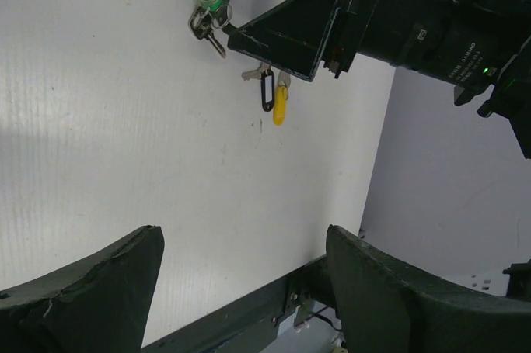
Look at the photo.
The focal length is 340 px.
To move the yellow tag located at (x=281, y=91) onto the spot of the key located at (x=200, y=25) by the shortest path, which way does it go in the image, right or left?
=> left
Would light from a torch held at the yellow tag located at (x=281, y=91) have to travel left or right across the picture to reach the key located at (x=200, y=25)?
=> left
